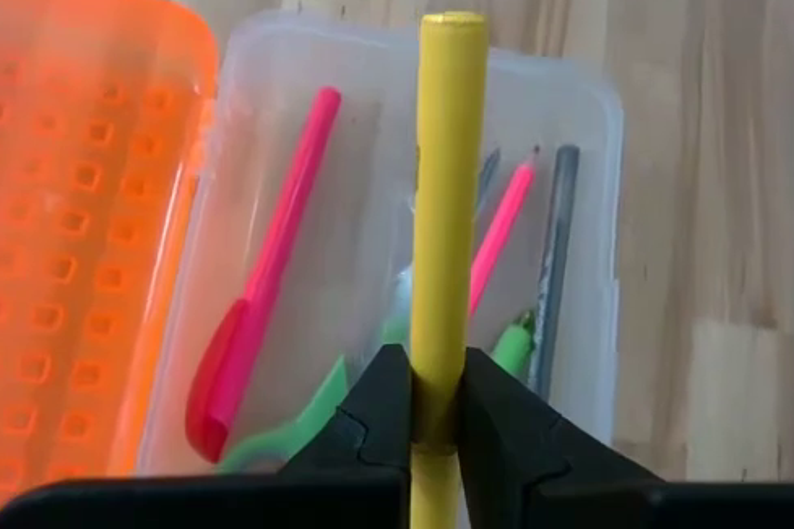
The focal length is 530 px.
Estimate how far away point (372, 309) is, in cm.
18.8
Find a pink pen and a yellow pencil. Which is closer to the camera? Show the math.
Pink pen: pixel (233, 352), depth ~ 17.1 cm
Yellow pencil: pixel (452, 36), depth ~ 6.8 cm
Compare the depths: 6.8 < 17.1
Answer: yellow pencil
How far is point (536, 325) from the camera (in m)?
0.18
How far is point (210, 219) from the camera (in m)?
0.17
